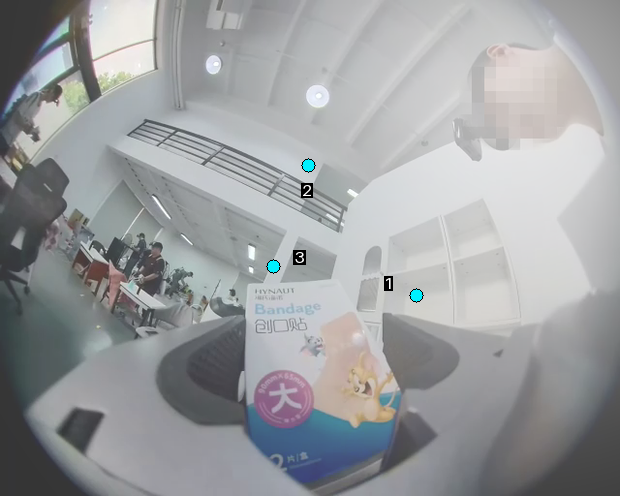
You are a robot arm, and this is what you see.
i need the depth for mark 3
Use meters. 2.06 metres
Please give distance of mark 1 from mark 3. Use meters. 1.76 metres
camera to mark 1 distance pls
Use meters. 0.87 metres
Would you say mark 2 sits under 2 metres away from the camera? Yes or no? no
